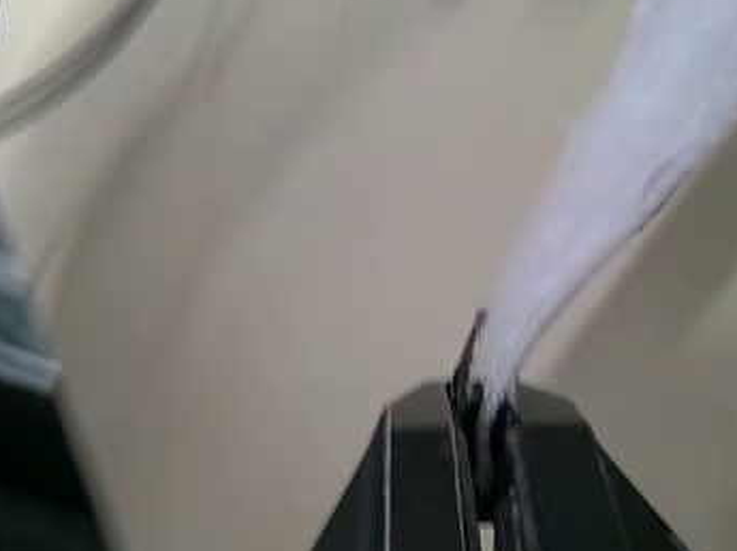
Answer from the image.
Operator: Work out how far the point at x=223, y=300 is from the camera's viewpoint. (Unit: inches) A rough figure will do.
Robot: 8 in
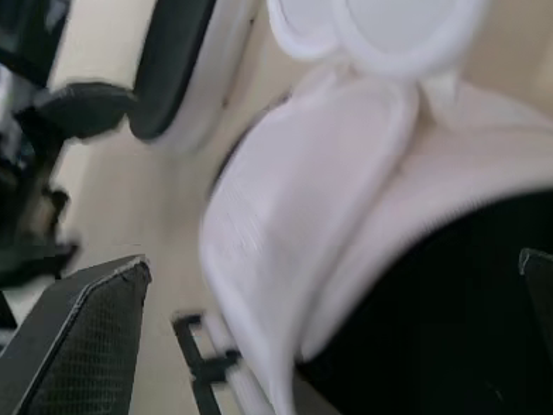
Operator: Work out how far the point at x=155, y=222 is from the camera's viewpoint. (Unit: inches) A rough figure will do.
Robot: 12 in
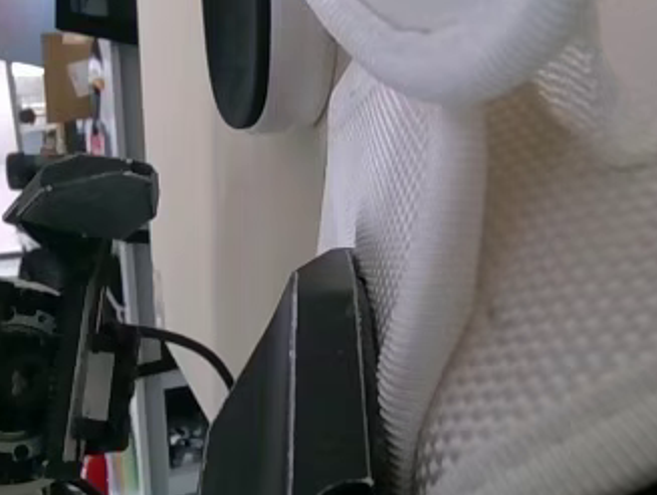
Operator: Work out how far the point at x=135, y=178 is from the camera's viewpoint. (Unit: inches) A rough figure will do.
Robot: 7 in
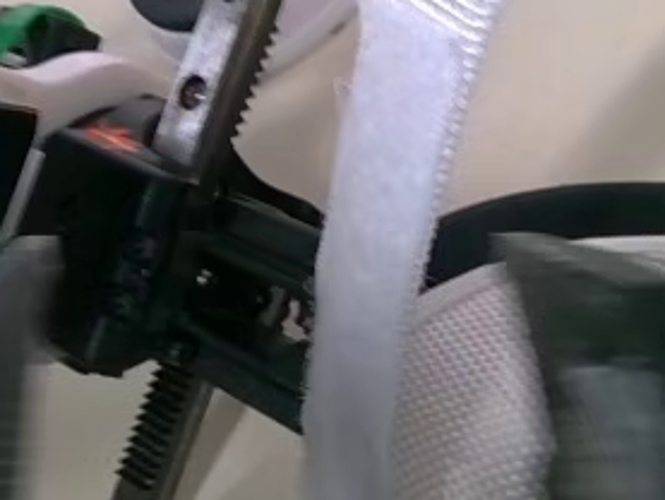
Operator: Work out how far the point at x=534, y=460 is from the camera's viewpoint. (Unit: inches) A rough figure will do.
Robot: 4 in
